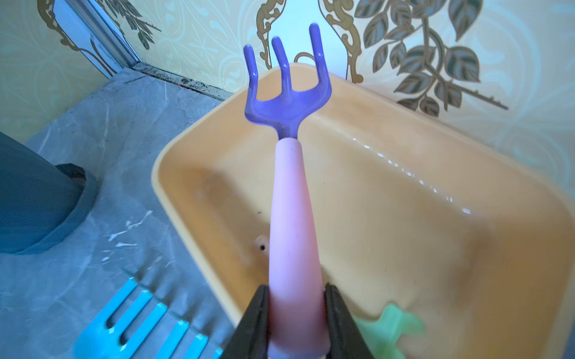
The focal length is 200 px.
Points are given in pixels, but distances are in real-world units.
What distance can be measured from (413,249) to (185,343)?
0.249 metres

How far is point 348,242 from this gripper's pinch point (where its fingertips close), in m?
0.148

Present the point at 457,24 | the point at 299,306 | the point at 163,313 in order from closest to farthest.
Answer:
the point at 299,306, the point at 457,24, the point at 163,313

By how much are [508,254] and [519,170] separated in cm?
8.1

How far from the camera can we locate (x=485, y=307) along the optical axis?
18.4 centimetres

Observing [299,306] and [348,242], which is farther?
[348,242]

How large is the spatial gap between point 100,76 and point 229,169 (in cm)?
44.7

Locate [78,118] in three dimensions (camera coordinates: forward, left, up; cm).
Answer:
(41.3, 44.0, 12.0)

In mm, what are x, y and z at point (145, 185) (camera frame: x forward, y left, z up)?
(307, 225, -6)

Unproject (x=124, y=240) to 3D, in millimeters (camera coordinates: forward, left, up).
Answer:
(266, 224, -73)

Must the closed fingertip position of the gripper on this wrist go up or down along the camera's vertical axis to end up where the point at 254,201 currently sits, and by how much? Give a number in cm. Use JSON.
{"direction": "up", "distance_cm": 2.5}

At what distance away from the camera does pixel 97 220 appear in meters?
0.287

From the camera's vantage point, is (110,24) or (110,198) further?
(110,24)

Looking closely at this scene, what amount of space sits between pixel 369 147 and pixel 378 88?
0.072 metres

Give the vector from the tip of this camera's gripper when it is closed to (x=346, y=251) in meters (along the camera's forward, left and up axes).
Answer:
(0.129, -0.059, -0.022)

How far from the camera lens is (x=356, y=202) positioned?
0.249 m

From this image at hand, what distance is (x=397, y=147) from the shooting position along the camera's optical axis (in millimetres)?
260

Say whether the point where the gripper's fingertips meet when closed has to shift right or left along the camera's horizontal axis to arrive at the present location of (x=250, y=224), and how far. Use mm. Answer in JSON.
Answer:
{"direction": "left", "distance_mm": 54}

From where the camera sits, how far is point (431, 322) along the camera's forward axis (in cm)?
18.5

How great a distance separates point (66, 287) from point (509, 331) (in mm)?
466

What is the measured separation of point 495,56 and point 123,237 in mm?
458

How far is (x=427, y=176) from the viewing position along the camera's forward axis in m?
0.250

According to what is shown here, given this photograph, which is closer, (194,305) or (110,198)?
(194,305)

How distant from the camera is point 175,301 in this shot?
22.2 cm

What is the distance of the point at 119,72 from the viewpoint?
19.05 inches

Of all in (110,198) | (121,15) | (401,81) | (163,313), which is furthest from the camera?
(121,15)

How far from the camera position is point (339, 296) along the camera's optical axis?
7.0 cm
